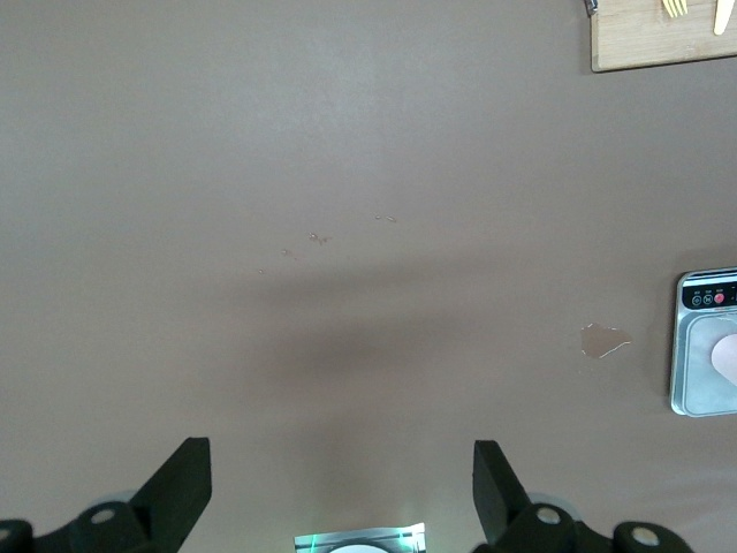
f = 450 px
the surface at 636,470 → the surface at 428,509 length: 30.9 centimetres
Distance (the surface at 283,50, the surface at 466,53): 20.8 centimetres
distance camera to the scale at 700,386: 58.2 centimetres
